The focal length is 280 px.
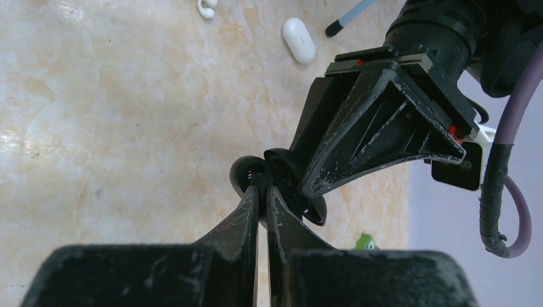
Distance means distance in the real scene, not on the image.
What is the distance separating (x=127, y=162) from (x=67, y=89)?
8.0cm

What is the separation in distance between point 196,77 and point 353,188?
337 mm

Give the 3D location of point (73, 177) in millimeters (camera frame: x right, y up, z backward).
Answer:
(-174, -19, -241)

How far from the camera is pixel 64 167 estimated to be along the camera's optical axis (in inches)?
9.33

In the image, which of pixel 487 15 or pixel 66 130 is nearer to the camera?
pixel 487 15

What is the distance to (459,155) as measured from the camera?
0.188m

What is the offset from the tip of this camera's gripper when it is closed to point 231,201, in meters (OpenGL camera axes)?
(-0.046, -0.037, -0.193)

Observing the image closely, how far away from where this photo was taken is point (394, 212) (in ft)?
1.977

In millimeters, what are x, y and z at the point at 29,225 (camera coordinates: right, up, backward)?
(-196, -57, -221)

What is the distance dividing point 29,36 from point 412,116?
0.987ft

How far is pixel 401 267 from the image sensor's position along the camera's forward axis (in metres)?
0.033

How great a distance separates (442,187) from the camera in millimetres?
617

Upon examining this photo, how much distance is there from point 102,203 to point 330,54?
0.403m

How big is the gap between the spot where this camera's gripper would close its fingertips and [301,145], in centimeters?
4.7

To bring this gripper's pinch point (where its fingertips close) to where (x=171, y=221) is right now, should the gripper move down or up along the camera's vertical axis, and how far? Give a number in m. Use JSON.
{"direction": "down", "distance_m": 0.050}

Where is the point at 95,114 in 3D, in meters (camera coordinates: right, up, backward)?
(-0.163, 0.037, -0.253)

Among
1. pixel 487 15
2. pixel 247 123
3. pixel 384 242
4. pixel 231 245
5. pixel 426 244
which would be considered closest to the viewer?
pixel 231 245

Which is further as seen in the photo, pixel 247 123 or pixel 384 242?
pixel 384 242

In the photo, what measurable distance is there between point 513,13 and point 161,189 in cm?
32.4

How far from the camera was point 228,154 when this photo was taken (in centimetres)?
34.2

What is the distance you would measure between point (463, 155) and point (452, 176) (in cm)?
5.0

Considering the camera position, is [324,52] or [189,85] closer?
[189,85]

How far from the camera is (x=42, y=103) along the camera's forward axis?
0.229 m

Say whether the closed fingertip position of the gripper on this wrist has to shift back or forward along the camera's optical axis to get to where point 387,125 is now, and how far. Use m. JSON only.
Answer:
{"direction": "forward", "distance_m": 0.019}

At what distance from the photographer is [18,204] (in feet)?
0.715

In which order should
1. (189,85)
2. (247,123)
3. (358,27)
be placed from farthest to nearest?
(358,27)
(247,123)
(189,85)

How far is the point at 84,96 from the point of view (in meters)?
0.248
